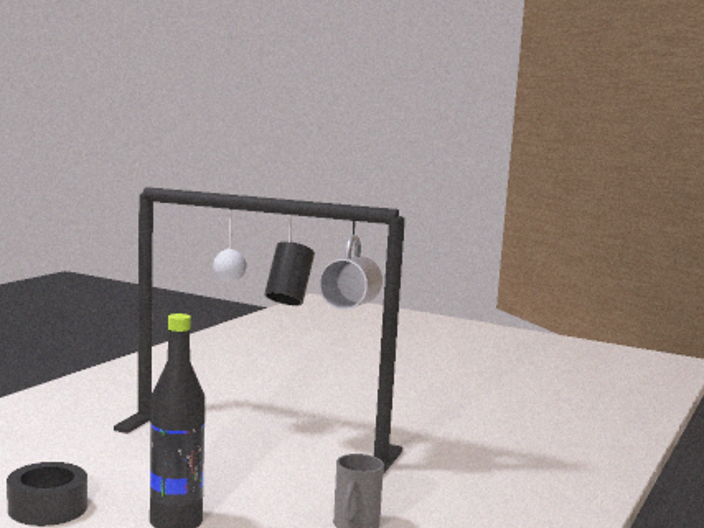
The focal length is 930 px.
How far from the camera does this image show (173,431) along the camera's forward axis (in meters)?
1.240

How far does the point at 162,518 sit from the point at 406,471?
0.447 meters

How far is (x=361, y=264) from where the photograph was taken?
4.852 feet

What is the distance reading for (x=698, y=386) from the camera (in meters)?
2.117

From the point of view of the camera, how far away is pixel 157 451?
1253 millimetres

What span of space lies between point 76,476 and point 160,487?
0.480 ft

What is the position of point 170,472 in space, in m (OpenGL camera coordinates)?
(-0.248, -0.286, -1.251)

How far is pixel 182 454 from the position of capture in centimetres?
124.9

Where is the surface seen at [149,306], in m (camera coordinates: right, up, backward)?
(-0.363, -0.075, -1.642)

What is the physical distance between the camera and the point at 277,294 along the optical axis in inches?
61.78

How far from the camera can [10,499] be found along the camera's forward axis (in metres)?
1.265

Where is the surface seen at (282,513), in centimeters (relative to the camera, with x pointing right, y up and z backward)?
(-10.1, -36.7, -135.0)

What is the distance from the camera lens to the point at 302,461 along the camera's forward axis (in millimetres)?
1549

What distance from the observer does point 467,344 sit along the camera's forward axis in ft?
7.732
